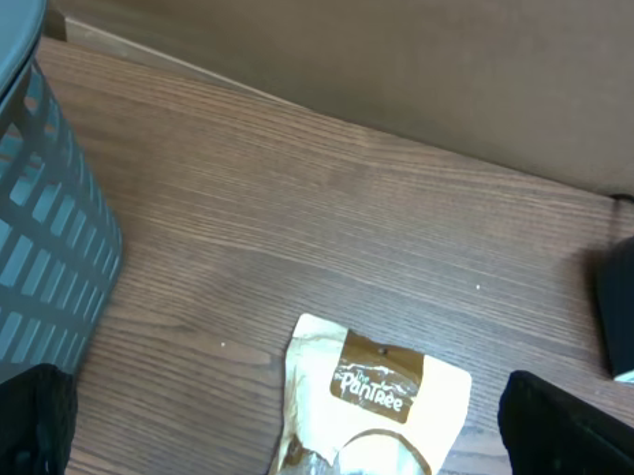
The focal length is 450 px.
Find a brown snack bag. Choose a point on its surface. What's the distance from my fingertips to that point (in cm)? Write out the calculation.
Where the fingertips would meet: at (278, 391), depth ≈ 9.5 cm
Brown snack bag: at (377, 397), depth ≈ 35.7 cm
Ahead = object depth - fingertip depth = 35.7 - 9.5 = 26.2 cm
Right of the fingertips ≈ 7.7 cm
Down from the fingertips ≈ 9.8 cm
Distance = √(ahead² + right² + down²) = √(26.2² + 7.7² + 9.8²) = 29.0 cm
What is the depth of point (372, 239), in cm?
43.0
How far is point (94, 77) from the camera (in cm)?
49.7
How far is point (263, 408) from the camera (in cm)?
37.4
